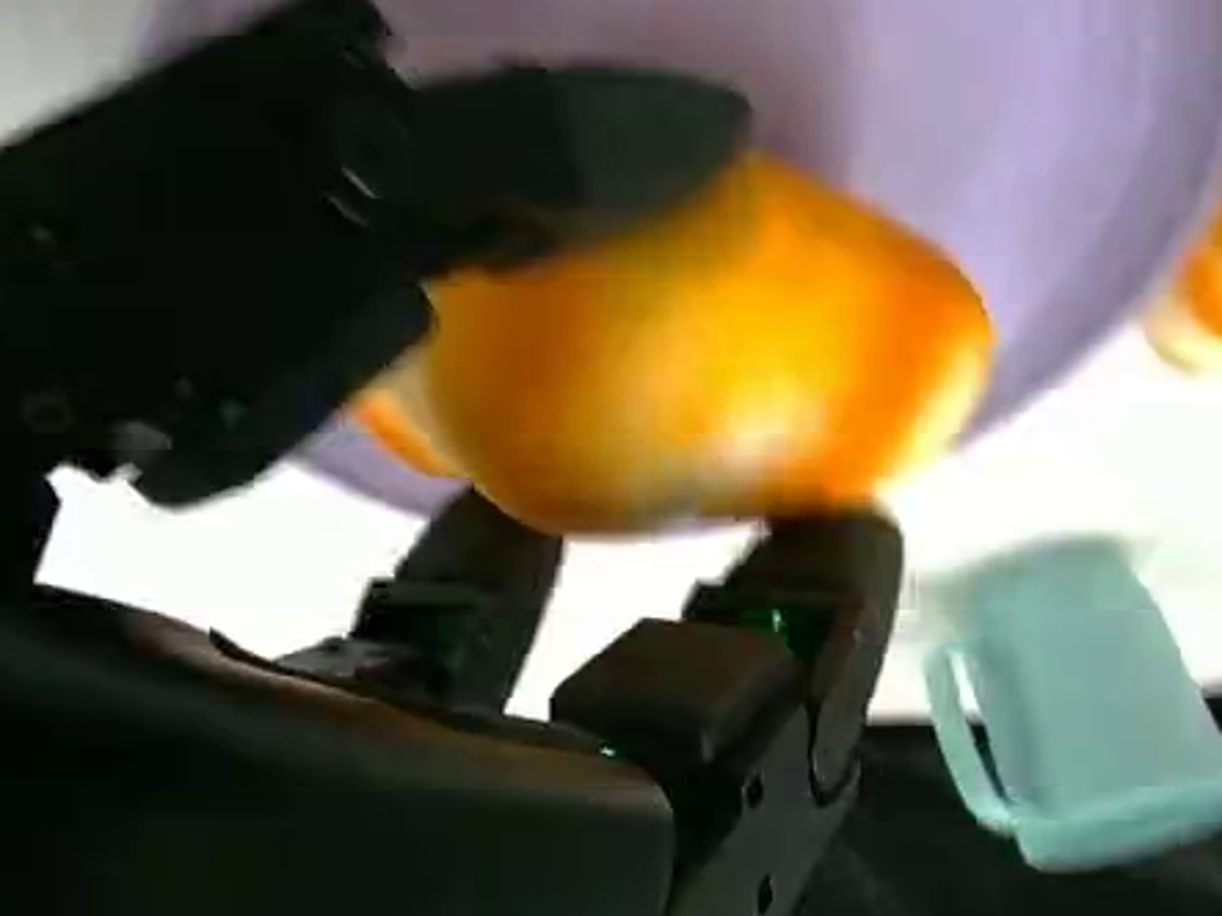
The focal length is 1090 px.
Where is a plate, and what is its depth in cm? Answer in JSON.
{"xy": [991, 45], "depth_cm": 19.5}
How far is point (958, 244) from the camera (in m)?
0.236
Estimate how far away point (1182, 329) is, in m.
0.250
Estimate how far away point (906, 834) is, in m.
0.797
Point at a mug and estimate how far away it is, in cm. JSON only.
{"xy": [1110, 768], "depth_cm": 34.4}
